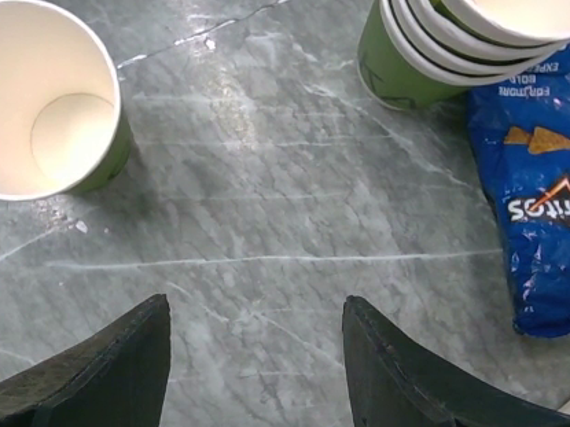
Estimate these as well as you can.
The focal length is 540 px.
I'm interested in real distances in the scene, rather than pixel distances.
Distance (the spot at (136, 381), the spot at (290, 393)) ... 253 millimeters
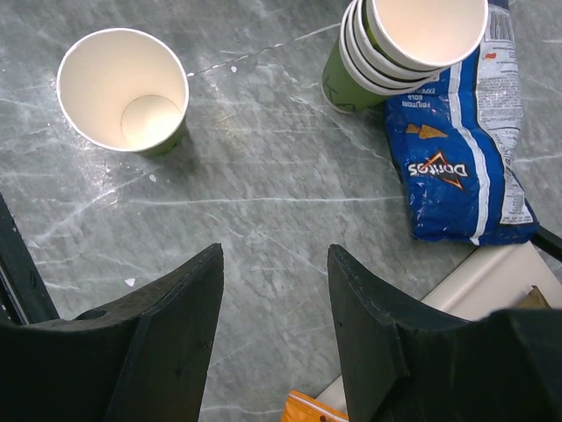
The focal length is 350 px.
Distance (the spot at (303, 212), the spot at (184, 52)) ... 209 millimeters
